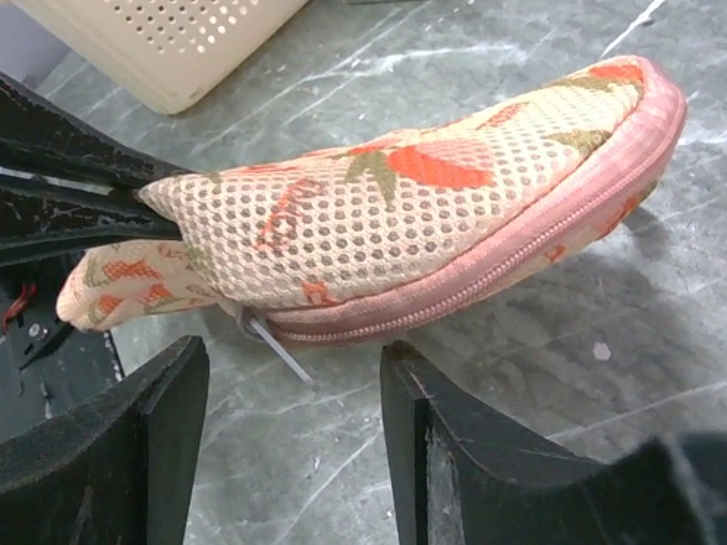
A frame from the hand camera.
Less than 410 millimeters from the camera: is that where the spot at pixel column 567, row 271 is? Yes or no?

yes

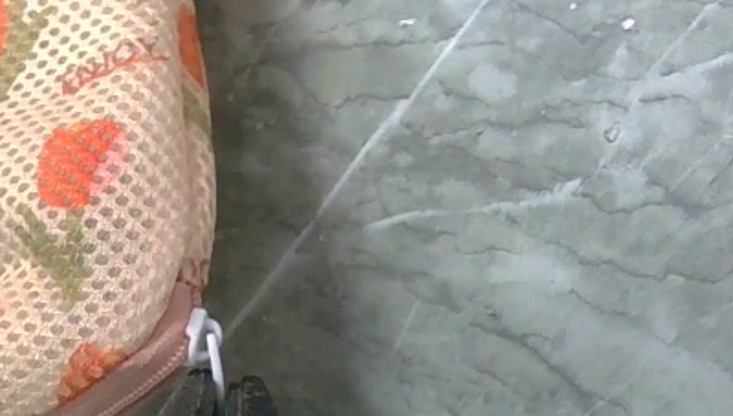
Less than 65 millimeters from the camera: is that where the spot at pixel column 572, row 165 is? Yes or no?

no

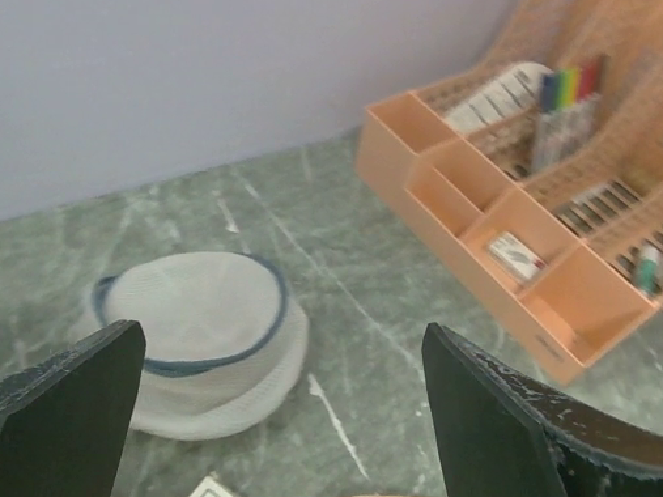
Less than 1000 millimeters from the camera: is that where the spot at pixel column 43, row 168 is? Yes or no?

yes

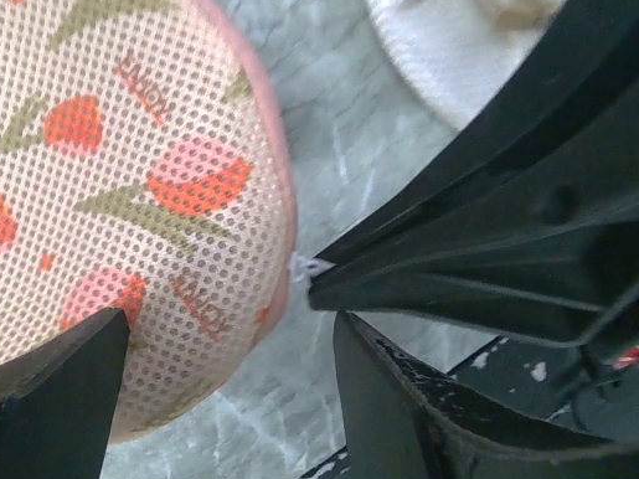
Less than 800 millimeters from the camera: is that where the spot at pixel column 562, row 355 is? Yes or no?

yes

